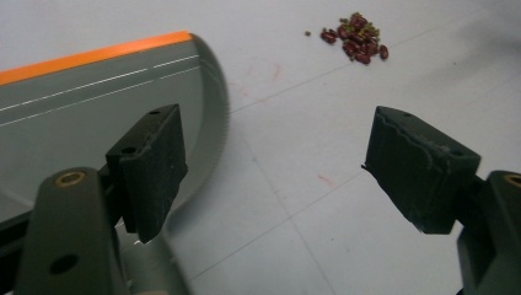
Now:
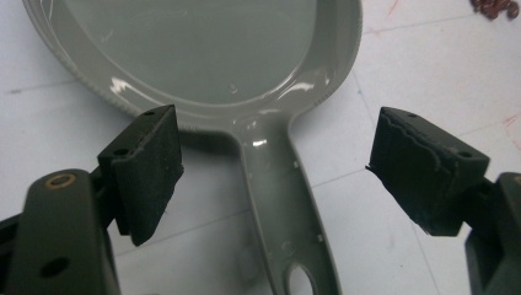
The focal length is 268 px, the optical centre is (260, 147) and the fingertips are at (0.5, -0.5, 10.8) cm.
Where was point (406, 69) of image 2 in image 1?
[295, 127]
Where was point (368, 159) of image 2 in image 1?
[270, 222]
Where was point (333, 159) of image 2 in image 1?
[236, 229]
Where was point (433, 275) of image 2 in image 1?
out of view
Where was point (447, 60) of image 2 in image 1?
[334, 109]
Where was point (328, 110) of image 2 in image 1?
[224, 184]
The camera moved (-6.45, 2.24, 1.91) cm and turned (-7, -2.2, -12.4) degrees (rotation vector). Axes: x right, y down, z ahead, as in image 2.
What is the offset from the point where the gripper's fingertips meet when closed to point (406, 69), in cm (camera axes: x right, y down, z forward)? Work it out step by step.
In image 1: (295, 127)
Lens distortion: small
With the camera's turn undone = (295, 127) rotated by (7, 2.2, 12.4) degrees = (313, 103)
Disparity in x = 313 - 406 = -93 px
Pixels from centre = 313 - 260 = 53 px
Depth = (focal length * move right - pixels from centre * move ahead) / disparity = (268 * (-6.45) - 53 * 1.91) / (-93) = (-1728.6 - 101.23) / (-93) = -1829.83 / (-93) = 19.7 cm
Right of the camera = (x - centre x) * depth / focal length = (406 - 260) * 19.7 / 268 = 10.7 cm
Down from the camera = (y - centre y) * depth / focal length = (69 - 147) * 19.7 / 268 = -5.7 cm
From the fingertips = (right, down, depth) - fingertips = (10.7, -5.7, 19.7) - (0.5, -0.5, 10.8) = (10.2, -5.2, 8.9) cm
Between the fingers? no
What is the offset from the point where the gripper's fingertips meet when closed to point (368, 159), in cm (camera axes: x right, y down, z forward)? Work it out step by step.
In image 1: (270, 222)
Lens distortion: small
With the camera's turn undone = (270, 222) rotated by (7, 2.2, 12.4) degrees = (267, 189)
Disparity in x = 267 - 368 = -101 px
Pixels from centre = 267 - 260 = 7 px
Depth = (focal length * move right - pixels from centre * move ahead) / disparity = (268 * (-6.45) - 7 * 1.91) / (-101) = (-1728.6 - 13.37) / (-101) = -1741.97 / (-101) = 17.2 cm
Right of the camera = (x - centre x) * depth / focal length = (368 - 260) * 17.2 / 268 = 6.9 cm
Down from the camera = (y - centre y) * depth / focal length = (159 - 147) * 17.2 / 268 = 0.8 cm
From the fingertips = (right, down, depth) - fingertips = (6.9, 0.8, 17.2) - (0.5, -0.5, 10.8) = (6.4, 1.3, 6.4) cm
Between the fingers? no
